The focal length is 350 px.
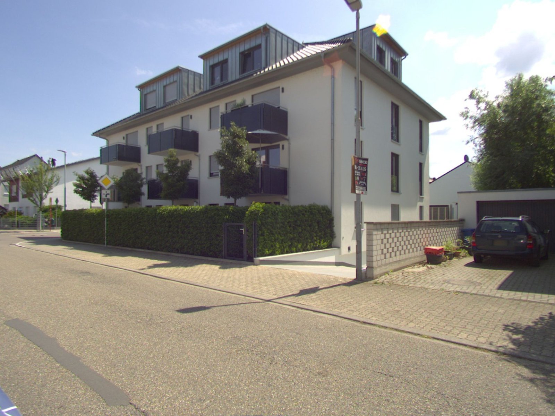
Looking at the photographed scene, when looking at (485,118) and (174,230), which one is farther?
(485,118)

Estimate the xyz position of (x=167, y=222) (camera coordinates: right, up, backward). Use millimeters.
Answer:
(-4509, -557, -13831)

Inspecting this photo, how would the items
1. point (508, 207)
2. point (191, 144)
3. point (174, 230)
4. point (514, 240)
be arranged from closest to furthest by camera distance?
point (514, 240)
point (174, 230)
point (508, 207)
point (191, 144)

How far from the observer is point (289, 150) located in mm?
16326

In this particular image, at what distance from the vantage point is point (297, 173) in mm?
16102

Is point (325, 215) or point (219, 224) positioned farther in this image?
point (325, 215)

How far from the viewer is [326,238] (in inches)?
559

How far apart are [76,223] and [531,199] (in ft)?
74.8

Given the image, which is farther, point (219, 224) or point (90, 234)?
point (90, 234)

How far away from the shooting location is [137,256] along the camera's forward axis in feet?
41.7

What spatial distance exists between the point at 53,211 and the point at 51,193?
102 inches

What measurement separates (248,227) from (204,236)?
220cm

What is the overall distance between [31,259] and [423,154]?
22.5 meters

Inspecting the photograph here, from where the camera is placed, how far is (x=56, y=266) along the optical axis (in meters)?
9.90

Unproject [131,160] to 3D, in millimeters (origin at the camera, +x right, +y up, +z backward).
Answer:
(-10588, 3325, -24383)

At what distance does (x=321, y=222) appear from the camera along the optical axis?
45.8 feet

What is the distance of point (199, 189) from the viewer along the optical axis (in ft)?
67.3

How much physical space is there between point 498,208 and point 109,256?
53.7ft

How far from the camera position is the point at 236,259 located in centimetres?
1135

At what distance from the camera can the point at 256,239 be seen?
11.1m

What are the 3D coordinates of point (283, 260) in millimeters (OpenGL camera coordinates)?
(185, -1733, -11670)

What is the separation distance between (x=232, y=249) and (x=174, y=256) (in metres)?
2.37

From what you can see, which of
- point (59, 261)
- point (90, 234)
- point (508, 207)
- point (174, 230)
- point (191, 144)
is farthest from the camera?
point (191, 144)
